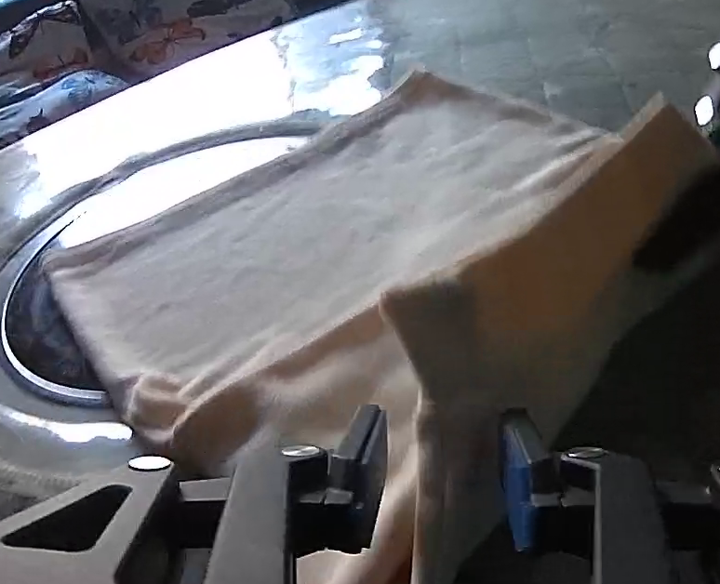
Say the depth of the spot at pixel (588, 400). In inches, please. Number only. 8.5
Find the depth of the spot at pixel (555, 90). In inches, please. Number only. 17.3
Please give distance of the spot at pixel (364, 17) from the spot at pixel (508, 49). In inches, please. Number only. 8.7
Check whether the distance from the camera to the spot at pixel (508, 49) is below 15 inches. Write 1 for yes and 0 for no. 0
